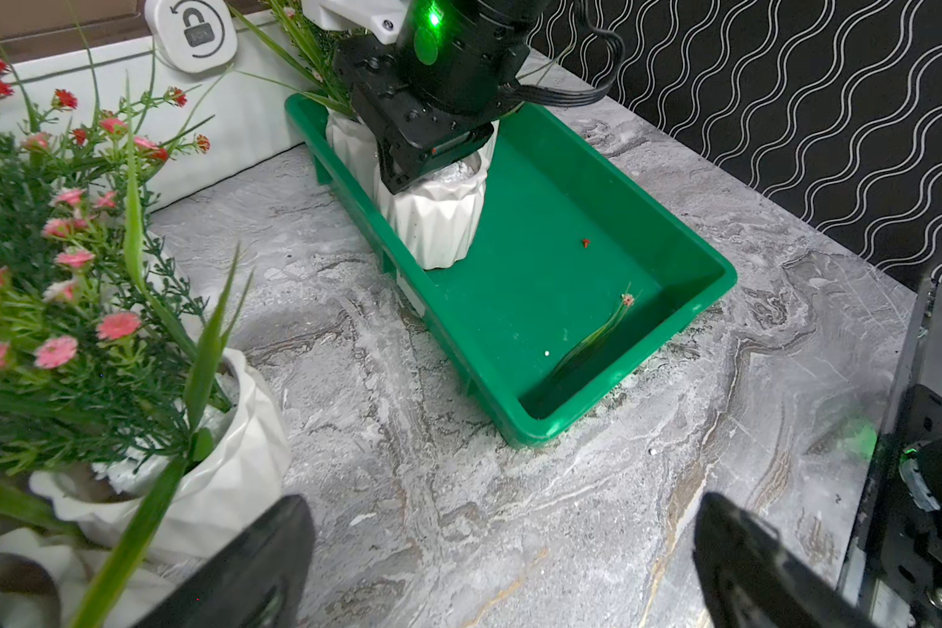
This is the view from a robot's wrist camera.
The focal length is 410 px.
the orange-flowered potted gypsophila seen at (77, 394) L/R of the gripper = left
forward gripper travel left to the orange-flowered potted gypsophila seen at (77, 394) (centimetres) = 5.5
